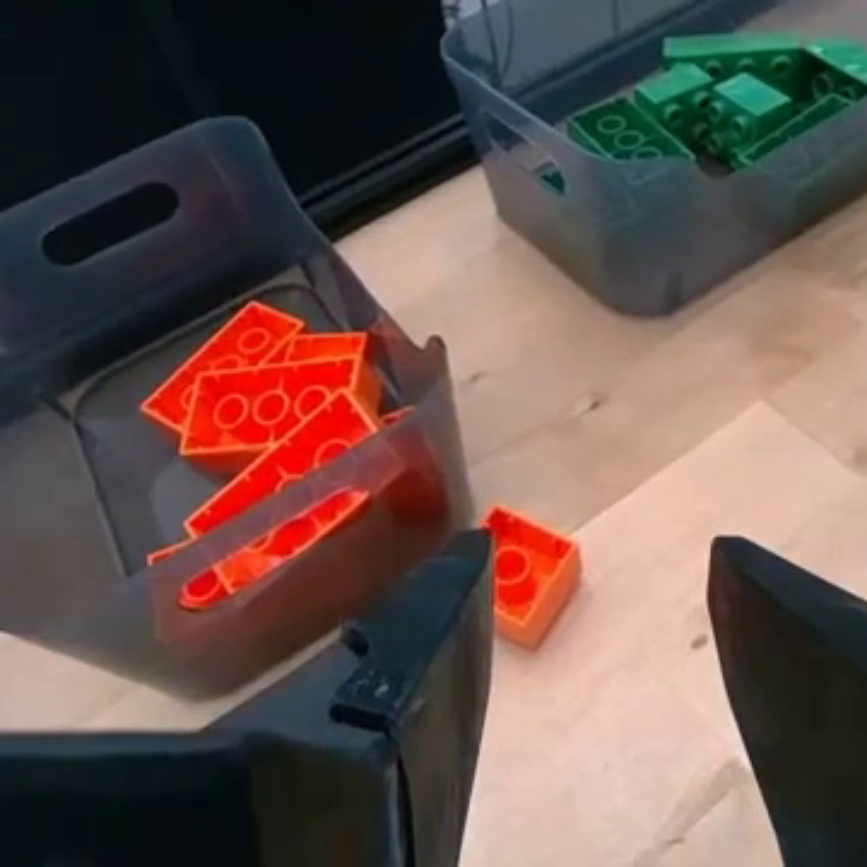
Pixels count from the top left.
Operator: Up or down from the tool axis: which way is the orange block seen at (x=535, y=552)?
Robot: Down
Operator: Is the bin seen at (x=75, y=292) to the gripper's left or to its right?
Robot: Left
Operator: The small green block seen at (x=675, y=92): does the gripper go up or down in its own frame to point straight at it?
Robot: Up
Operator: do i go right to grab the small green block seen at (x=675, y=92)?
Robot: Yes
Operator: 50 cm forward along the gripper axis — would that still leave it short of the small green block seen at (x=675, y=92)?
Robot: No
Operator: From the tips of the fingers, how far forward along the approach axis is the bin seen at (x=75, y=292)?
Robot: 22.9 cm
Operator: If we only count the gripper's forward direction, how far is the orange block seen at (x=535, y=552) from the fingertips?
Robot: 12.4 cm
